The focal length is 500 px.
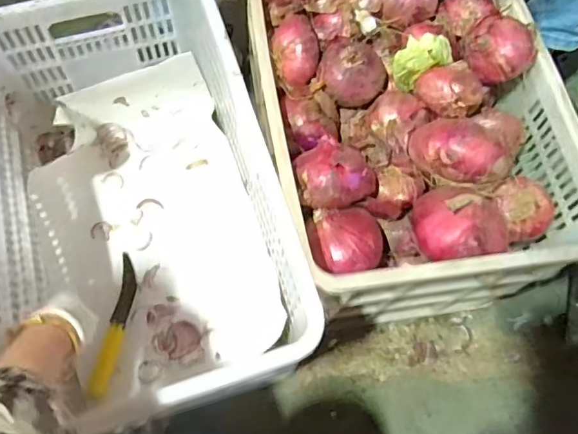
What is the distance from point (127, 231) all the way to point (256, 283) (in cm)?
23.0

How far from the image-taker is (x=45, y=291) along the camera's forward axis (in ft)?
2.328

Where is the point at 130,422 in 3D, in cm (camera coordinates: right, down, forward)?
(-22.4, 28.8, 71.0)

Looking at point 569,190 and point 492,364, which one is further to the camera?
point 492,364

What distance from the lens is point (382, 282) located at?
20.49 inches

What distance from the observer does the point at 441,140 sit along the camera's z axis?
0.579 meters

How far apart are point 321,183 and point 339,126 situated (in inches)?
5.91

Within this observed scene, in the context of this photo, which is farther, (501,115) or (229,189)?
(229,189)

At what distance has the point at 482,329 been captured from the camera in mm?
811

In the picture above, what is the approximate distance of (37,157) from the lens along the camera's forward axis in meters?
0.825

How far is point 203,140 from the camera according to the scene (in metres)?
0.855

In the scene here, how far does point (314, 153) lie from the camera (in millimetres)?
575

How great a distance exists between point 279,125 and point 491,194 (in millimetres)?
277

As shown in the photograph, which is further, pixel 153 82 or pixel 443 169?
pixel 153 82

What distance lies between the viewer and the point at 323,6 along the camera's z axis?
0.679 m

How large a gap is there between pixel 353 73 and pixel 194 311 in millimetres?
415

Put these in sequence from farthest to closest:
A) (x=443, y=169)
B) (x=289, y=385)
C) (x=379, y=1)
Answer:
(x=289, y=385) → (x=379, y=1) → (x=443, y=169)

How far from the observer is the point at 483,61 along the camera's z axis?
0.638 meters

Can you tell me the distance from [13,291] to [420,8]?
0.639 meters

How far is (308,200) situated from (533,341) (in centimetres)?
47.4

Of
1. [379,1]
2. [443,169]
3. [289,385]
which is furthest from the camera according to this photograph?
[289,385]

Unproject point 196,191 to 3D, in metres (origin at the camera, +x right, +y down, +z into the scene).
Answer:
(-0.158, -0.043, 0.832)

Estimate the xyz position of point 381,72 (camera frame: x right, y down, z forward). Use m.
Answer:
(0.124, -0.194, 0.664)
